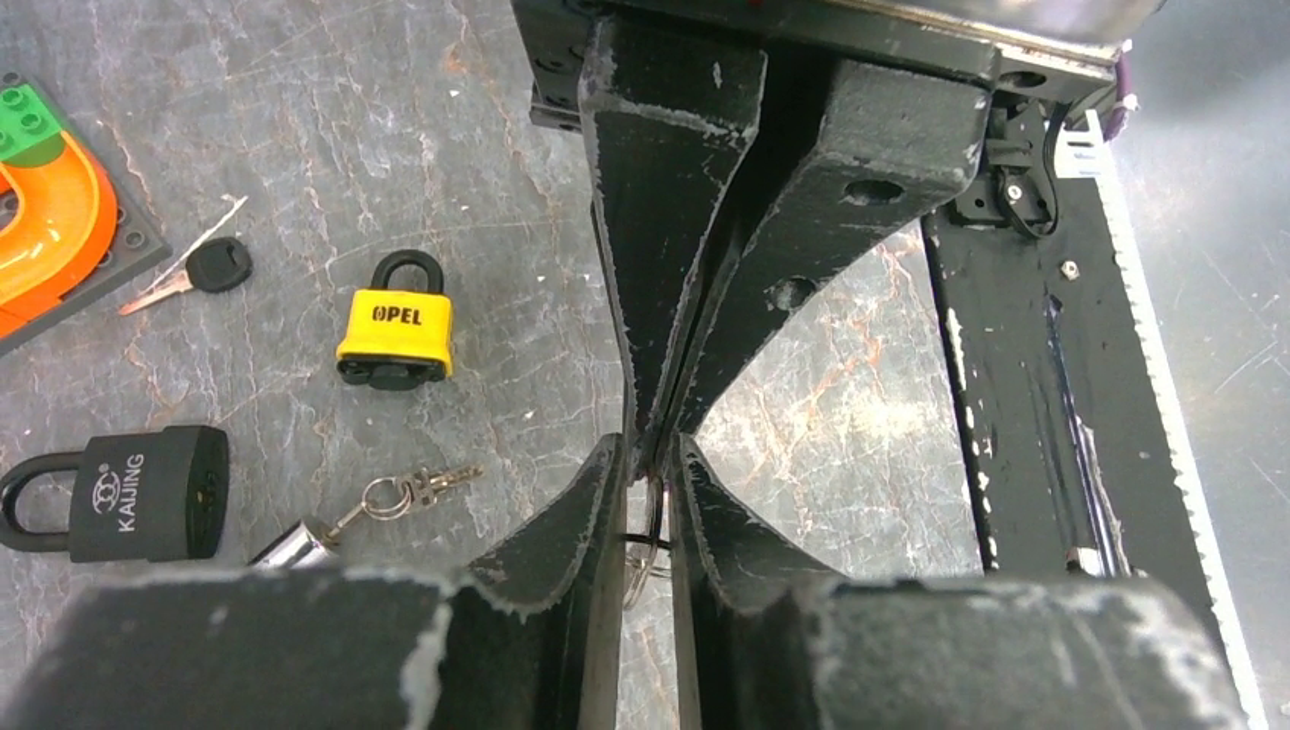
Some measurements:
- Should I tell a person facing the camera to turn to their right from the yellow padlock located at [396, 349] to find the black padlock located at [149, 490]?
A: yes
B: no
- A
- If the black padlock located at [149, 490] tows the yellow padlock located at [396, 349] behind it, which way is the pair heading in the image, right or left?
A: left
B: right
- A
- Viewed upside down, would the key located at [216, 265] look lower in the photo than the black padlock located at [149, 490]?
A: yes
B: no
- A
